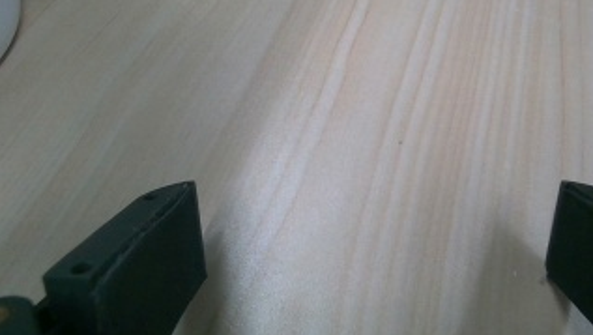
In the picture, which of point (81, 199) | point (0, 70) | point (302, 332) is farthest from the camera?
point (0, 70)

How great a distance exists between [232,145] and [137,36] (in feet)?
0.19

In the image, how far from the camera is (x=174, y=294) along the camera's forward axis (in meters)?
0.08

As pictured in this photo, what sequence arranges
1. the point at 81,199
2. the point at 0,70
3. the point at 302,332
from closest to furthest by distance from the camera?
1. the point at 302,332
2. the point at 81,199
3. the point at 0,70

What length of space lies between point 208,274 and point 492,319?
7.3 centimetres

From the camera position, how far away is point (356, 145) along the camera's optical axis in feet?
0.40

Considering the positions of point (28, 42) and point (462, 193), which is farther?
point (28, 42)

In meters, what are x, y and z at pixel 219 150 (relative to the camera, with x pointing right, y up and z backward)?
(-0.023, 0.005, -0.124)

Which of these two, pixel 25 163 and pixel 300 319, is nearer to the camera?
pixel 300 319

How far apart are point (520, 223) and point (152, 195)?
0.10m

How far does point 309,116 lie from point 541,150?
0.238 ft

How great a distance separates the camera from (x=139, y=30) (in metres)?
0.15

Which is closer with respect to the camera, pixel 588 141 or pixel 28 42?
pixel 588 141

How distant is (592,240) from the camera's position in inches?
2.84

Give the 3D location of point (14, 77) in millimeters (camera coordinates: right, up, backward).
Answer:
(-91, 29, -141)

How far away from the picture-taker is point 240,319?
10.1cm

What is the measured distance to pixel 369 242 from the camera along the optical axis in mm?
107

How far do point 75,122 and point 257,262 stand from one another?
74 mm

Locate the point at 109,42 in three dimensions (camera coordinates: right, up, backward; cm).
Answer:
(-6.4, 4.3, -14.8)

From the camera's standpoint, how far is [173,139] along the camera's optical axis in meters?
0.13

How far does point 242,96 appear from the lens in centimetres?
13.4

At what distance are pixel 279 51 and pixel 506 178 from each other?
85mm

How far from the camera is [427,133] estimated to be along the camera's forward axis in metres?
0.12
